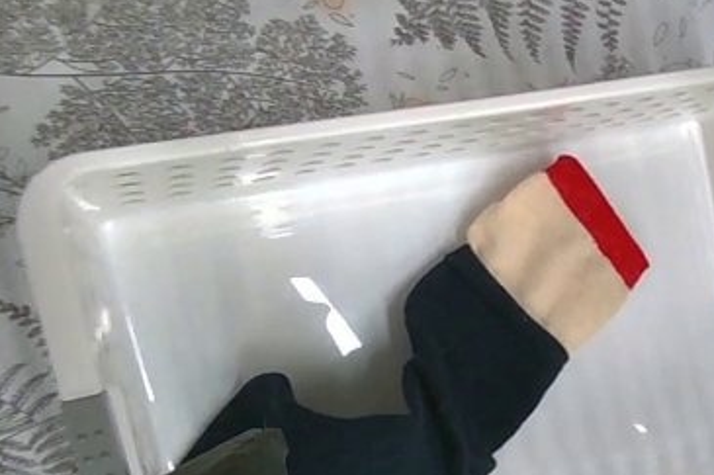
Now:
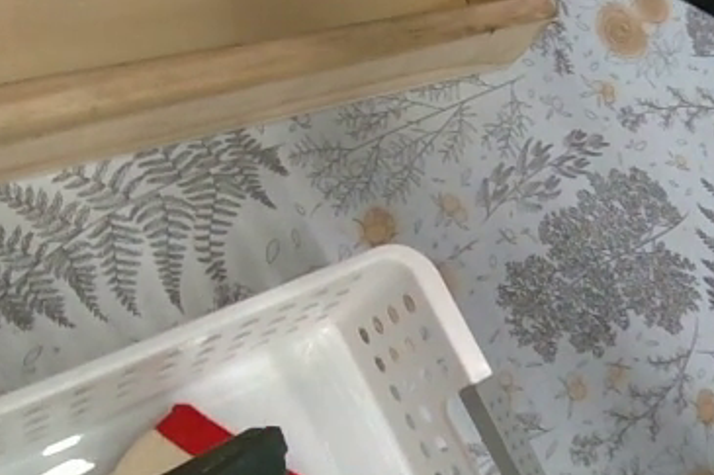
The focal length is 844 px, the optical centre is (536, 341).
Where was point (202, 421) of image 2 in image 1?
[584, 176]
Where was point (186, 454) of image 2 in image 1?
[566, 204]
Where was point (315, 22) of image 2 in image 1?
out of view
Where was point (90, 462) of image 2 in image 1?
[477, 187]
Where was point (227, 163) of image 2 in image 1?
out of view
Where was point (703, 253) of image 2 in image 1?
out of view
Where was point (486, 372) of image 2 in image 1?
out of view
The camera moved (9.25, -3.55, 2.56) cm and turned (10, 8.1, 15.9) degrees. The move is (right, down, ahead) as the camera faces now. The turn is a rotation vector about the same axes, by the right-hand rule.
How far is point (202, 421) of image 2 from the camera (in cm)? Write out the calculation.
In image 1: (584, 176)
Lens distortion: small
With the camera's turn undone = (584, 176) rotated by (-10, -8.1, -15.9) degrees = (440, 333)
Parallax in x = 440 - 202 = 238 px
Pixels from centre = 440 - 536 = -96 px
Depth = (focal length · move right - pixels from centre · move ahead) / parallax = (844 · 9.25 - (-96) · 2.56) / 238 = (7807 - (-245.76)) / 238 = 8052.76 / 238 = 33.8 cm
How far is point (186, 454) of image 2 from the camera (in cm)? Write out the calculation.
In image 1: (566, 204)
Lens distortion: small
With the camera's turn undone = (566, 204) rotated by (-10, -8.1, -15.9) degrees = (430, 364)
Parallax in x = 430 - 186 = 244 px
Pixels from centre = 430 - 536 = -106 px
Depth = (focal length · move right - pixels from centre · move ahead) / parallax = (844 · 9.25 - (-106) · 2.56) / 244 = (7807 - (-271.36)) / 244 = 8078.36 / 244 = 33.1 cm
